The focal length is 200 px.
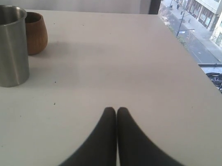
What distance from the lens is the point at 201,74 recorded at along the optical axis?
50.0cm

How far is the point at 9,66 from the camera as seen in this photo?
36.1cm

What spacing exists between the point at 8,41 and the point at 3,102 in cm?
10.8

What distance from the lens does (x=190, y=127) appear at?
35.7cm

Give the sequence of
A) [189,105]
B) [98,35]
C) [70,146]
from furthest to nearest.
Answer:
[98,35], [189,105], [70,146]

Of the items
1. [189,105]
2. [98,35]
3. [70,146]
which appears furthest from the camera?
[98,35]

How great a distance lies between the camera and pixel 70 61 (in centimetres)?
48.4

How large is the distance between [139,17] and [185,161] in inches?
23.95

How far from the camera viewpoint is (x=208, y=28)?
1781mm

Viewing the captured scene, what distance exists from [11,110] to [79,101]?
11.5 cm

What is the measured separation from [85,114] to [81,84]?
0.272ft

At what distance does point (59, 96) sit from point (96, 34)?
0.990ft

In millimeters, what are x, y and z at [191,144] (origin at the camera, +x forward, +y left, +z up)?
(330, -128, -98)

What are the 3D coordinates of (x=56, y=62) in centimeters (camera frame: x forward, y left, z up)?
(47.3, 12.7, 4.7)

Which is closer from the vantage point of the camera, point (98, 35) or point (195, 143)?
point (195, 143)

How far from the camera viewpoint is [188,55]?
0.571 meters

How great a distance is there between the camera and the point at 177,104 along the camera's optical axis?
1.320 feet

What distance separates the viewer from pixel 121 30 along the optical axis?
66.7 cm

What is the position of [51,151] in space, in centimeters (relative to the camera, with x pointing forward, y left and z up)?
(29.5, 8.4, -9.7)

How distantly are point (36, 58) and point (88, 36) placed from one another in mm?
182

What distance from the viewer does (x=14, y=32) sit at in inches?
12.83

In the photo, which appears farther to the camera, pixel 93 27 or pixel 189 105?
pixel 93 27

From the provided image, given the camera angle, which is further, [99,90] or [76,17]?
[76,17]
